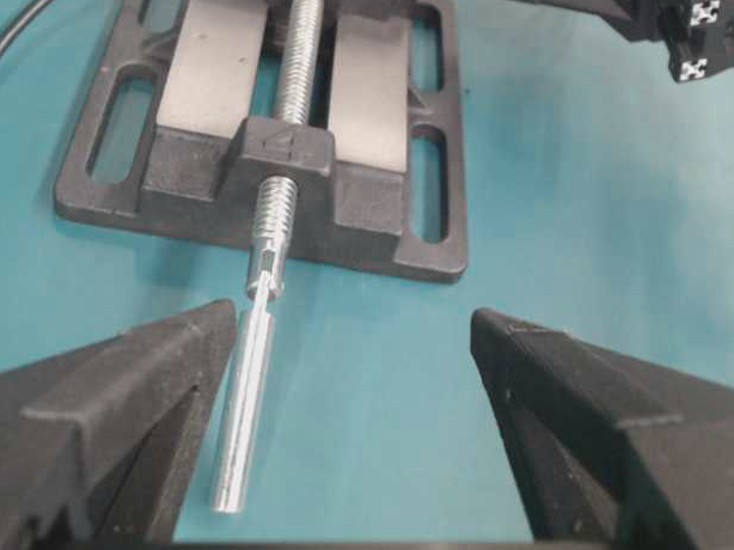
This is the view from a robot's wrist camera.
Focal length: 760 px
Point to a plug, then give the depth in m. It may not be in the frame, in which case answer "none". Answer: none
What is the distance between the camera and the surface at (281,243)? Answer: About 0.247 m.
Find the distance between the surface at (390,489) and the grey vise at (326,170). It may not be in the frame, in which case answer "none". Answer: About 0.112 m.
